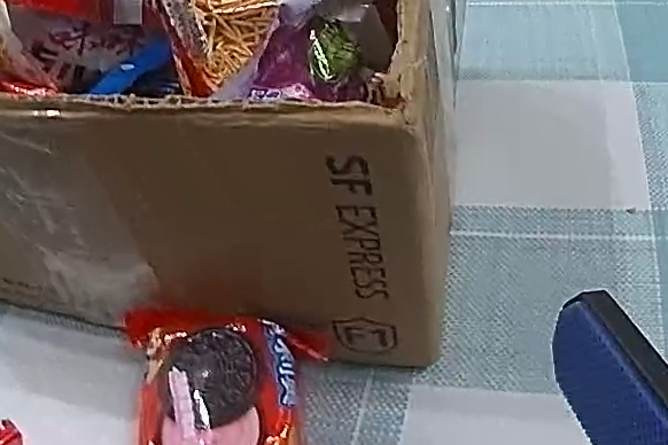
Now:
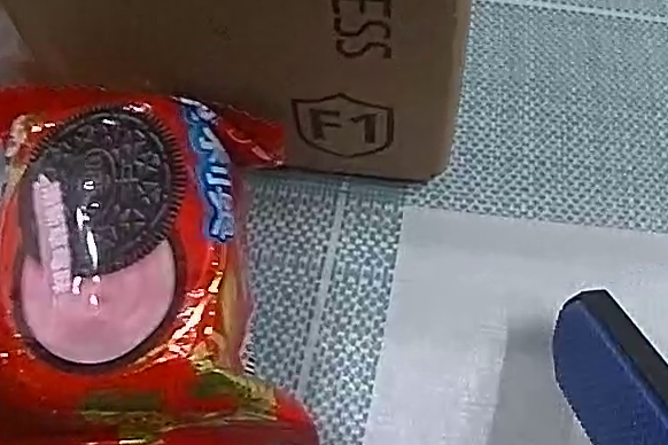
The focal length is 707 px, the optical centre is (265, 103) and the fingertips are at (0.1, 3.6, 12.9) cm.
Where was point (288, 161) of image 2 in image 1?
[332, 357]
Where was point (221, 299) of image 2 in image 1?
[288, 442]
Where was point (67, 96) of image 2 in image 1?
[188, 317]
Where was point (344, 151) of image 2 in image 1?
[368, 351]
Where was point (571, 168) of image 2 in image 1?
[529, 353]
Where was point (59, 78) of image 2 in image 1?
[181, 303]
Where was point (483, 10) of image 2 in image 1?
[473, 243]
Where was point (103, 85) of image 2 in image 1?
[211, 309]
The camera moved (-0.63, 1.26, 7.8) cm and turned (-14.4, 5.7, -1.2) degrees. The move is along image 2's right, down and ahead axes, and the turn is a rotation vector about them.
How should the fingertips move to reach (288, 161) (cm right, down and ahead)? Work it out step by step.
In image 1: (332, 357)
Lens distortion: too large to triangulate
Depth by eye ≈ 14.4 cm
Right of the camera = (x - centre x) × depth / focal length = (288 - 265) × 14.4 / 707 = 0.5 cm
Down from the camera = (y - centre y) × depth / focal length = (161 - 103) × 14.4 / 707 = 1.2 cm
From the fingertips = (right, down, depth) - fingertips = (0.5, 1.2, 14.4) - (0.1, 3.6, 12.9) = (0.4, -2.4, 1.5) cm
Between the fingers? no
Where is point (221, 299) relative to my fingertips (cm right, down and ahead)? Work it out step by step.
In image 1: (288, 442)
Lens distortion: too large to triangulate
Depth by eye ≈ 11.0 cm
Right of the camera = (x - centre x) × depth / focal length = (221 - 265) × 11.0 / 707 = -0.7 cm
Down from the camera = (y - centre y) × depth / focal length = (299 - 103) × 11.0 / 707 = 3.0 cm
From the fingertips = (right, down, depth) - fingertips = (-0.7, 3.0, 11.0) - (0.1, 3.6, 12.9) = (-0.8, -0.6, -1.9) cm
Between the fingers? yes
